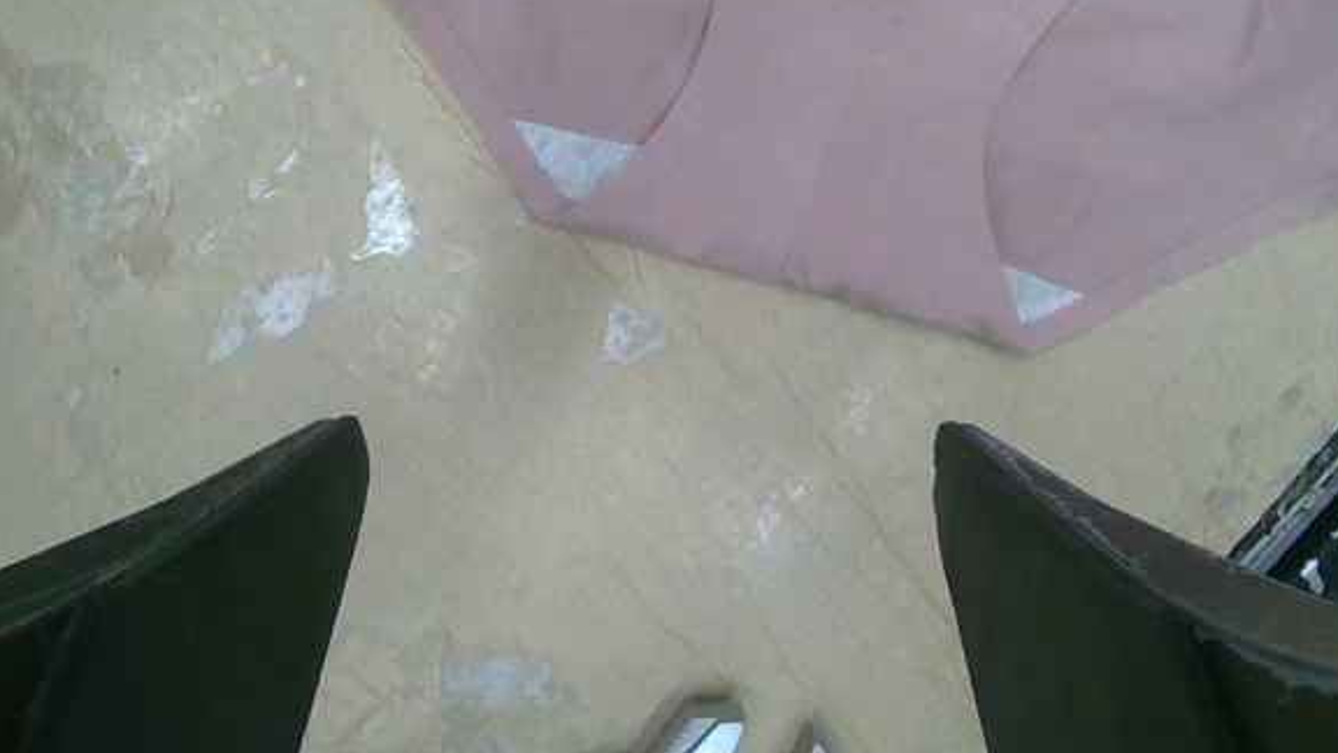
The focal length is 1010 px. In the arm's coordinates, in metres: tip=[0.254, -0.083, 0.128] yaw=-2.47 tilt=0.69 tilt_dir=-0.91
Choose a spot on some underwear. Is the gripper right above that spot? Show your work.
Underwear: pixel (925, 10)
Where the gripper would land: (659, 299)
Gap right in the image: about 0.068 m
Gap up in the image: about 0.076 m
Image right, in the arm's axes = (cos(yaw), sin(yaw)) = (cos(-2.47), sin(-2.47)) = (-0.783, -0.622)
Image up, in the arm's axes = (-sin(yaw), cos(yaw)) = (0.622, -0.783)
Move = gap right * image right + gap up * image up = 0.068 * (-0.783, -0.622) + 0.076 * (0.622, -0.783) = (-0.006, -0.102) m
Target = tip + move = (0.254, -0.083) + (-0.006, -0.102) = (0.248, -0.185) m
Distance to move = sqrt((-0.006)^2 + (-0.102)^2) = 0.102 m
Lined up (within 0.02 m)? 0.102 >= 0.02, so no
